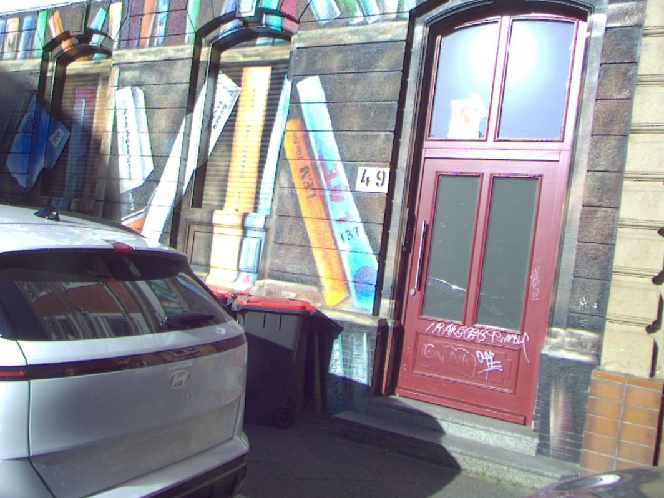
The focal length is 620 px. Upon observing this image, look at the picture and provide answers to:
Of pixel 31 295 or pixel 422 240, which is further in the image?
pixel 422 240

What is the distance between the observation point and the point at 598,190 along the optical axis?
4983mm

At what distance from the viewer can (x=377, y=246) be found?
5.68m

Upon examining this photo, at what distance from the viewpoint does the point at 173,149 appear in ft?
22.2

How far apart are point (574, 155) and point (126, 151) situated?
479 centimetres

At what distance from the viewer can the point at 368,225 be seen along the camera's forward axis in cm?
576

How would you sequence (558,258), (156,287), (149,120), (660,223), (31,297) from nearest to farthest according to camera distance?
(31,297) → (156,287) → (660,223) → (558,258) → (149,120)

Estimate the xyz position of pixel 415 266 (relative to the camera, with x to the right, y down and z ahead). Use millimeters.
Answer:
(759, 163, 5841)

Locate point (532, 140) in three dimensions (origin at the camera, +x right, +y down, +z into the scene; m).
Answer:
(1.70, -0.90, 5.53)

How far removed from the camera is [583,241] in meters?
5.01

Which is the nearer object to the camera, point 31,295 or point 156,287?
point 31,295

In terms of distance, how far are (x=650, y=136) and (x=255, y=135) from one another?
372 cm

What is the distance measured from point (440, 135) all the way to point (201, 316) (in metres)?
3.81

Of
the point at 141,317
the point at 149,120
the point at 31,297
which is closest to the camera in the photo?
the point at 31,297

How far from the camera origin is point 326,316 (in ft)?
18.9

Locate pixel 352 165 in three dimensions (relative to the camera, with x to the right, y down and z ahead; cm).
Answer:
(17, -75, 584)

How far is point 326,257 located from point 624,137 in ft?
8.57

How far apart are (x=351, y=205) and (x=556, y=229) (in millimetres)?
1770

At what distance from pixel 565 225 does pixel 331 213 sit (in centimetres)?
202

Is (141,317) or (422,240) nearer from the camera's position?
(141,317)

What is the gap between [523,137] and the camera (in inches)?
220

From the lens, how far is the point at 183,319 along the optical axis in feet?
8.19

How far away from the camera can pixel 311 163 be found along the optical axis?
6063 mm
